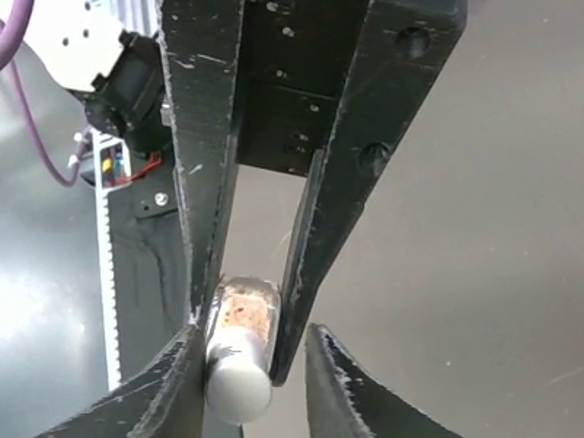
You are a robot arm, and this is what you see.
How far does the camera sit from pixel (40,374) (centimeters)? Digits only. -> 57.5
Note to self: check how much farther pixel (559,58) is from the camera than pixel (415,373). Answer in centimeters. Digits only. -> 7.6
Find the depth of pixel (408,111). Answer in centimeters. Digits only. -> 14.4
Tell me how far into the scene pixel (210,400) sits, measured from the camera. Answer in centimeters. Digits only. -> 13.0
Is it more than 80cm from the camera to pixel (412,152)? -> nope
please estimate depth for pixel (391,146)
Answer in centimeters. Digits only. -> 15.1
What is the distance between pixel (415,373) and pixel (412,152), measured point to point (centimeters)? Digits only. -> 21.3
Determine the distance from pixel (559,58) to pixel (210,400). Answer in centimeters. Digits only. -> 55.1
